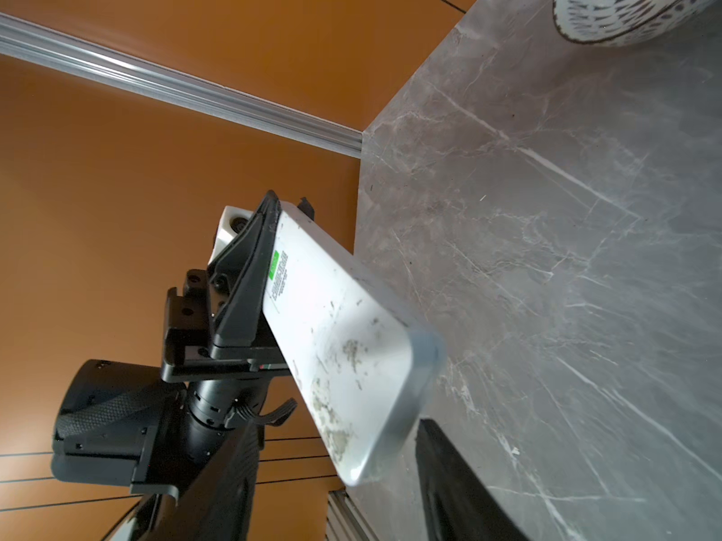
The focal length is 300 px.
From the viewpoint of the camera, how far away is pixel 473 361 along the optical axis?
0.346 metres

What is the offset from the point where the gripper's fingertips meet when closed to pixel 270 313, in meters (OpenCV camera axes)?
(-0.039, -0.027, 0.061)

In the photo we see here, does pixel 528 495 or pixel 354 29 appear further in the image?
pixel 354 29

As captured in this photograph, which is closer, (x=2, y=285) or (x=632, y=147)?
(x=632, y=147)

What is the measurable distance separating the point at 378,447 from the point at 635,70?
1.031 ft

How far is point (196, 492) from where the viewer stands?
0.212 ft

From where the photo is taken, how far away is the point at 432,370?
0.280ft

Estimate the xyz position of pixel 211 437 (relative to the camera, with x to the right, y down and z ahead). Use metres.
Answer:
(-0.104, 0.109, 0.206)

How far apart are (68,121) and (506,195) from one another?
2.328 feet

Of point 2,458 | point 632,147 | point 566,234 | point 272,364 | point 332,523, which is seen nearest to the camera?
point 272,364

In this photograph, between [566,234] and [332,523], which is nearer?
[566,234]

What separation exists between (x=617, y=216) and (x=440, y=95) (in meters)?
0.308

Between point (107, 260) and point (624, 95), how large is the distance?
709mm

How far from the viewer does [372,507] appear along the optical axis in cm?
48.9

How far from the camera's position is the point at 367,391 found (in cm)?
9.3

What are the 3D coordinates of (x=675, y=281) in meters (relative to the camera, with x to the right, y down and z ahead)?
(0.199, 0.006, 0.211)

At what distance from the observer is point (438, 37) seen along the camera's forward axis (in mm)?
468

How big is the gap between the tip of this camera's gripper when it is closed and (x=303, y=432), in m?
0.608

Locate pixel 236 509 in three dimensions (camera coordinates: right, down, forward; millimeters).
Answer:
(-32, 58, 78)

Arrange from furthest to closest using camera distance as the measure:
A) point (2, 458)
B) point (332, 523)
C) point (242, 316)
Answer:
1. point (332, 523)
2. point (2, 458)
3. point (242, 316)

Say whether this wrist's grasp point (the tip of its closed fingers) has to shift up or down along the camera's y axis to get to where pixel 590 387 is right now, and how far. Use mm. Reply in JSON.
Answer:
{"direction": "down", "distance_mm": 34}

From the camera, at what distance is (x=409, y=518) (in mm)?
408

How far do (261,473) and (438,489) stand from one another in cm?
64.6

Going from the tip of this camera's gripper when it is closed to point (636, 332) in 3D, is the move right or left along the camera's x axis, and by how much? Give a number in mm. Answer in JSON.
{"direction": "right", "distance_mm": 196}

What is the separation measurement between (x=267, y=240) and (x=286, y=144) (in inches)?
22.52

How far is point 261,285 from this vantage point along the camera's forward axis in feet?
0.530

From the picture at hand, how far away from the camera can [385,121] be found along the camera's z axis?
61.4 cm
